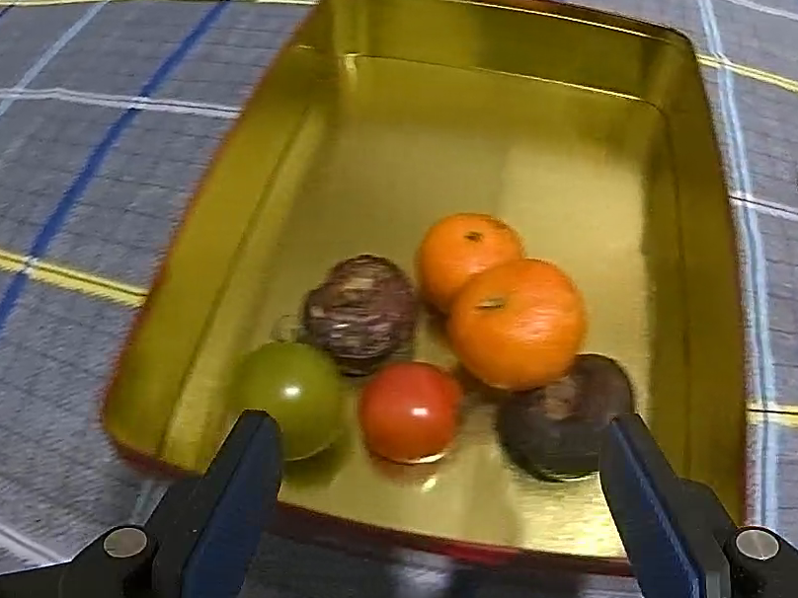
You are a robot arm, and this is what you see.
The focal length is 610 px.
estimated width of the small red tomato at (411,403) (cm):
2.9
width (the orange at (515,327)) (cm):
4.0
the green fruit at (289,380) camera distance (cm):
16.8
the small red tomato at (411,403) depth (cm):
17.2
